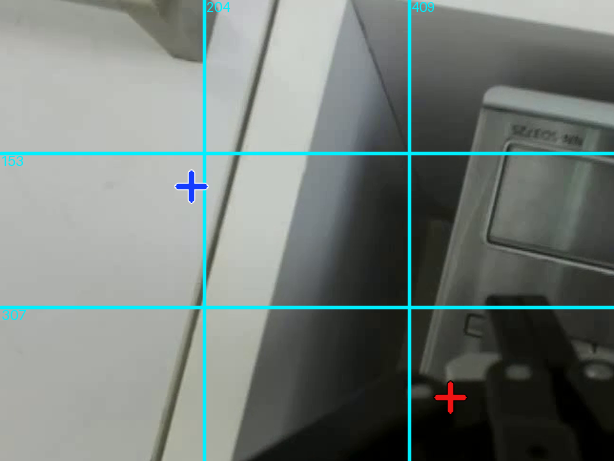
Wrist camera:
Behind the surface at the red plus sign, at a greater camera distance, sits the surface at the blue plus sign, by 3.2 in.
